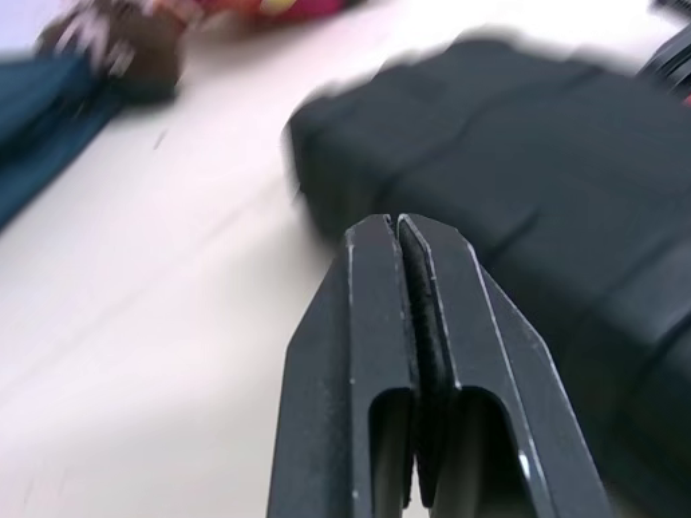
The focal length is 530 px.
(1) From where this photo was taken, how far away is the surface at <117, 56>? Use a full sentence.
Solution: In this image, the depth of the surface at <117, 56> is roughly 365 millimeters.
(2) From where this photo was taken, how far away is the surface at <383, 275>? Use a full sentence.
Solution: In this image, the depth of the surface at <383, 275> is roughly 67 millimeters.
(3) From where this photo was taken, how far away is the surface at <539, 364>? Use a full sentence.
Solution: In this image, the depth of the surface at <539, 364> is roughly 58 millimeters.
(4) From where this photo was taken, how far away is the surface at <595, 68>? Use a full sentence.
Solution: In this image, the depth of the surface at <595, 68> is roughly 205 millimeters.
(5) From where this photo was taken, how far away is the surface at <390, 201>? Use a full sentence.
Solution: In this image, the depth of the surface at <390, 201> is roughly 159 millimeters.
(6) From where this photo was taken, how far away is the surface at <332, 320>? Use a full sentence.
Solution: In this image, the depth of the surface at <332, 320> is roughly 62 millimeters.
